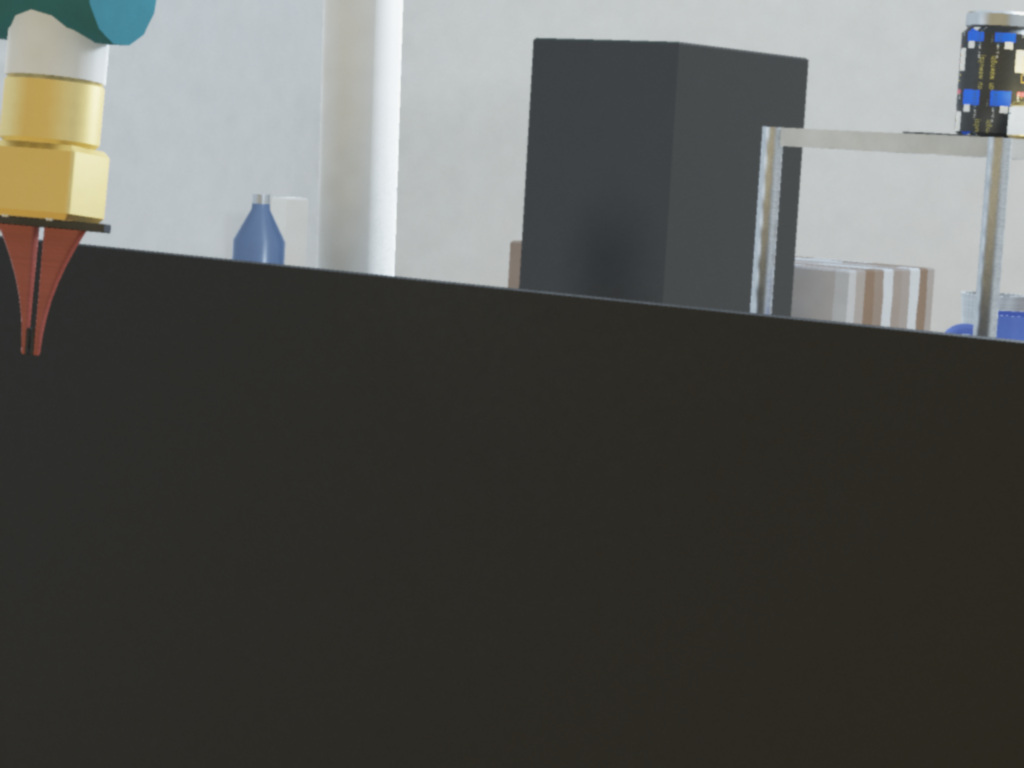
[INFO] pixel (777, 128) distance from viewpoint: 2.18 m
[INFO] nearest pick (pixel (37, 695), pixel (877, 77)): pixel (37, 695)
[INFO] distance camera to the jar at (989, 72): 2.14 m
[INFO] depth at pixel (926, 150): 2.04 m
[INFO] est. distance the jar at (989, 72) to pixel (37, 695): 1.03 m
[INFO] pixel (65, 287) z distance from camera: 1.99 m
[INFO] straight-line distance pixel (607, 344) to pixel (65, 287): 0.55 m
